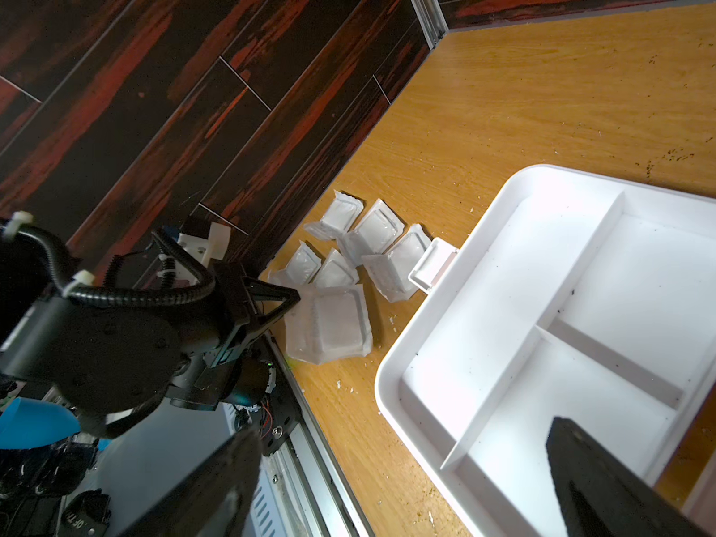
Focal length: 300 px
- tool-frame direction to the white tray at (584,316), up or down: down
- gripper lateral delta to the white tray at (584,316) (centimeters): right: 12
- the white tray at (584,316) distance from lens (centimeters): 20
